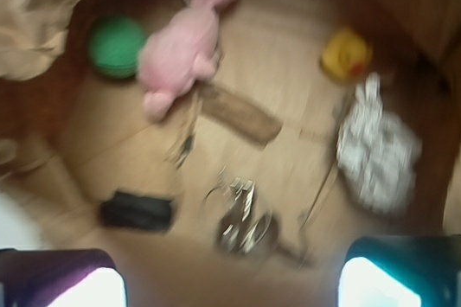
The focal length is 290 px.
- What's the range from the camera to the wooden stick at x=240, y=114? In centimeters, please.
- 19.9cm
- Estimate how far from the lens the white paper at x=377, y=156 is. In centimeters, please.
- 16.6cm
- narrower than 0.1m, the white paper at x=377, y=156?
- yes
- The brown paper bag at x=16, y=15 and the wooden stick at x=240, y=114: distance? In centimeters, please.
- 13.6cm
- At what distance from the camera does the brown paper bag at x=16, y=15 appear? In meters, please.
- 0.117m
